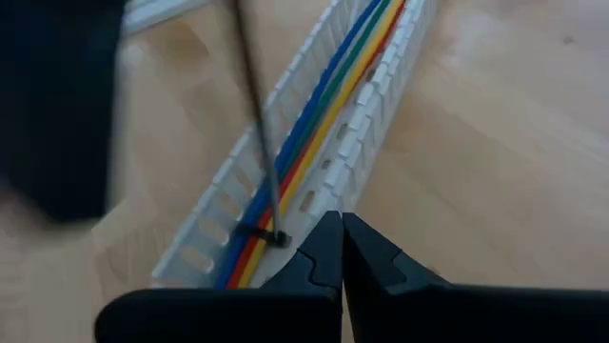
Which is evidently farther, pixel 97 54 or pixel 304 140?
pixel 304 140

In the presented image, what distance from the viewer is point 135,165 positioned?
0.22m

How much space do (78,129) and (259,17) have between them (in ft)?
0.87

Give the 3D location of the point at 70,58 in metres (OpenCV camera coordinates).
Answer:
(-0.048, -0.023, 0.063)

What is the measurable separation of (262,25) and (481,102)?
7.76 inches

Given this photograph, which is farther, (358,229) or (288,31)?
(288,31)

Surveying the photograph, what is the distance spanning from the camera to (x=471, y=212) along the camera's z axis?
0.16 meters

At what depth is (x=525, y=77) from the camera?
0.19 meters

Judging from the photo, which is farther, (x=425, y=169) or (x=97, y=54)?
(x=425, y=169)

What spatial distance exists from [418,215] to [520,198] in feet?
0.17

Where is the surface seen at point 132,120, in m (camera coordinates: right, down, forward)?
(-0.139, -0.042, 0.252)

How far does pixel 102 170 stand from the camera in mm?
69

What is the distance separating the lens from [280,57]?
25.4 cm

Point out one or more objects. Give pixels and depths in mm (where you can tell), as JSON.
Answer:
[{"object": "black ziptie", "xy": [258, 232], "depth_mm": 169}, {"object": "white slotted channel", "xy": [381, 87]}, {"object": "cables", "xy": [314, 114]}]

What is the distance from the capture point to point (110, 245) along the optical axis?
0.19m

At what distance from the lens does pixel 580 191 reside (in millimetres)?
151

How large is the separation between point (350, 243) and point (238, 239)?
10.0 centimetres

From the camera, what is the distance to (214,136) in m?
0.22
